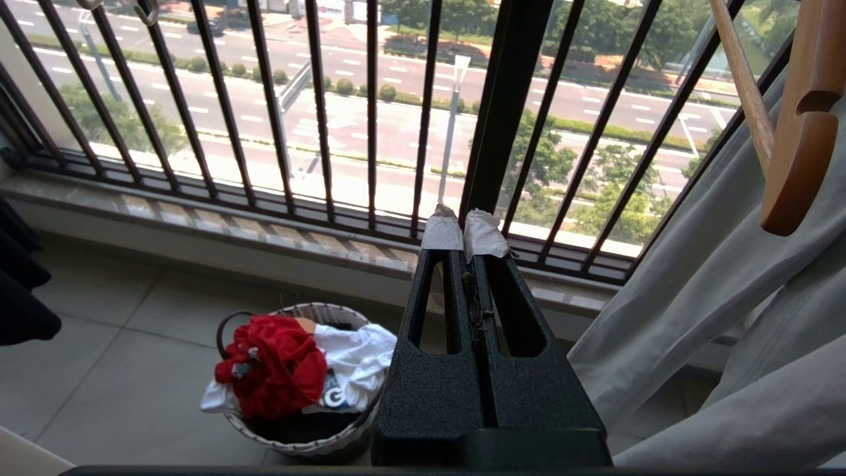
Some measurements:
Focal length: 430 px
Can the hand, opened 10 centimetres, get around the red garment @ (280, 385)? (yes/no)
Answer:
no
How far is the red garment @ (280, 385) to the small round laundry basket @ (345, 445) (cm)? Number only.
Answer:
18.9
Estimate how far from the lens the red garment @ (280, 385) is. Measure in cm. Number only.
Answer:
85.6
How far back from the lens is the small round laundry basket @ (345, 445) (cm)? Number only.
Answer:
89.7
